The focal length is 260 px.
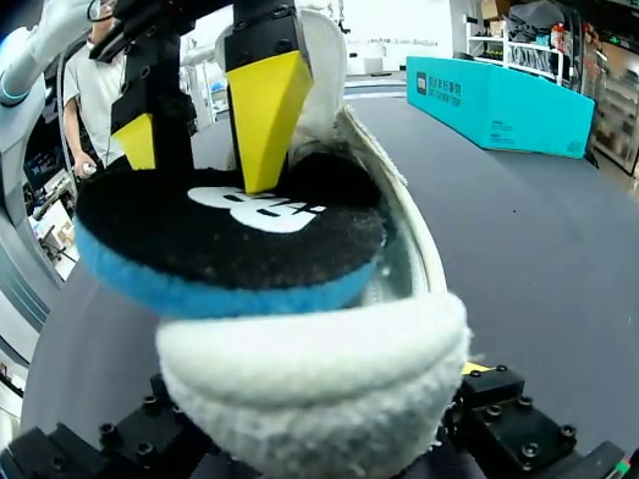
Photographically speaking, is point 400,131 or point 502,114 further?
point 400,131

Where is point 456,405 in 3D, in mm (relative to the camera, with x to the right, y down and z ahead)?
(44, 54, 62)

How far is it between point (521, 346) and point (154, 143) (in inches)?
8.12

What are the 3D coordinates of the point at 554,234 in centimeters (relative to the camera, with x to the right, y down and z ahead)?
(22.3, -1.2, 17.0)

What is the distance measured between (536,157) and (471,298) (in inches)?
14.13

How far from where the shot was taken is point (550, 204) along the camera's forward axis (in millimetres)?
204

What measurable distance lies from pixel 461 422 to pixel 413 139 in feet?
1.269

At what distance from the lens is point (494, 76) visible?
0.799 feet

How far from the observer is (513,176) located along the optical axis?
25.5 centimetres

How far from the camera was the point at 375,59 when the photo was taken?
1.646 meters

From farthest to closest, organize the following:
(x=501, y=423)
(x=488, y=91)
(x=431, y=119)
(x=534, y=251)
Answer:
(x=431, y=119) → (x=488, y=91) → (x=534, y=251) → (x=501, y=423)

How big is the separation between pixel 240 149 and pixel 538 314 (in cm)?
19.0

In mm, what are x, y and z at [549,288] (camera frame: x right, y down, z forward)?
(169, 33, 130)

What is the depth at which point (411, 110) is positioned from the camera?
0.520 meters

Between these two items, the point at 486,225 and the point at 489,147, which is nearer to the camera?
the point at 486,225

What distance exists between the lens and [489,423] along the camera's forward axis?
4.4 cm

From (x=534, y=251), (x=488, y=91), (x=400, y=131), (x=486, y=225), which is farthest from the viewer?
(x=400, y=131)

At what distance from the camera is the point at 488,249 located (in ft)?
0.563

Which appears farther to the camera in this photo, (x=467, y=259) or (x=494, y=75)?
(x=494, y=75)

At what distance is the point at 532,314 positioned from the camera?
12.1 cm

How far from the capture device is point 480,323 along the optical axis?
0.128 m

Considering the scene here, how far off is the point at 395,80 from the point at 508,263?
4.619 feet

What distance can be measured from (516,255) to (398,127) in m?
0.336
